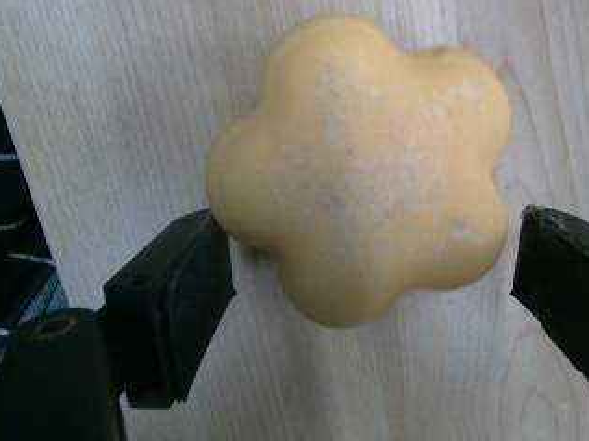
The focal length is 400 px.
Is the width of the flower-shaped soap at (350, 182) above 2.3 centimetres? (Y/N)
Y.
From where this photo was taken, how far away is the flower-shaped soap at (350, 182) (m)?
Around 0.077 metres.
